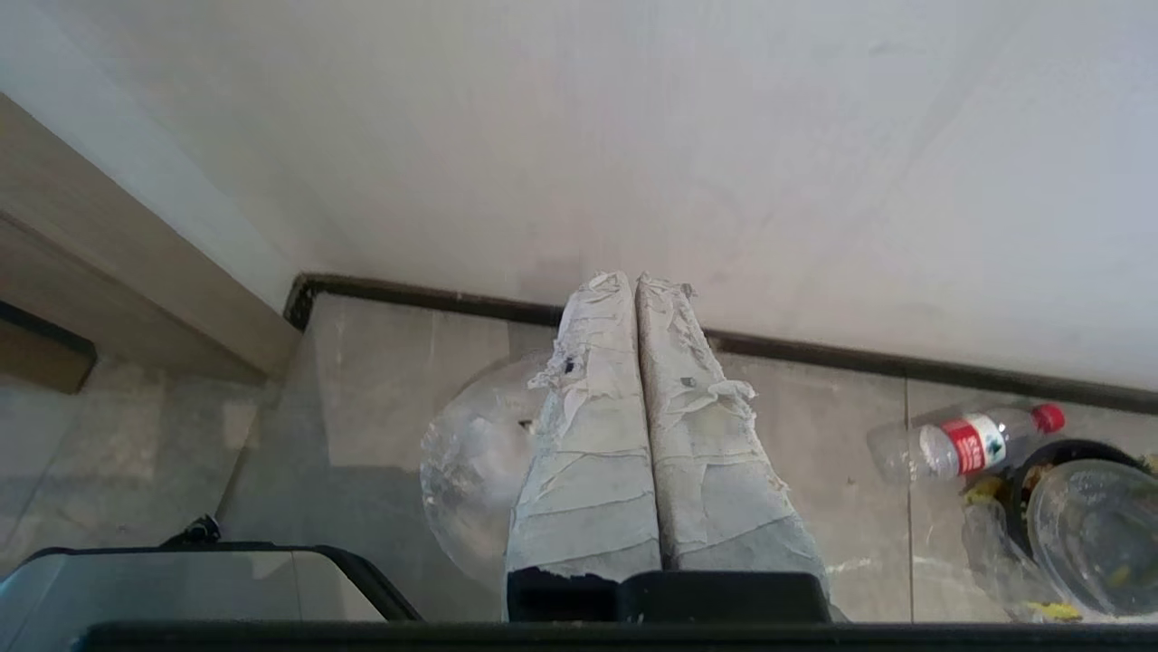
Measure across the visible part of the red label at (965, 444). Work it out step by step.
Real size ≈ 6.0 cm
Edges: (956, 419), (975, 470)
Size in the image = sqrt((975 - 956)^2 + (470 - 419)^2) = 54 px
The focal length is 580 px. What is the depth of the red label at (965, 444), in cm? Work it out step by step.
Distance = focal length * real size / size in the image = 580 * 6.0 / 54 = 64.4 cm
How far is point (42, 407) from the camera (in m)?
0.773
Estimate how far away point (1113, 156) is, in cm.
38.6
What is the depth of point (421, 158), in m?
0.523
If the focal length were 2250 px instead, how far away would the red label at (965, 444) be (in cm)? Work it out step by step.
Distance = focal length * real size / size in the image = 2250 * 6.0 / 54 = 250.0 cm
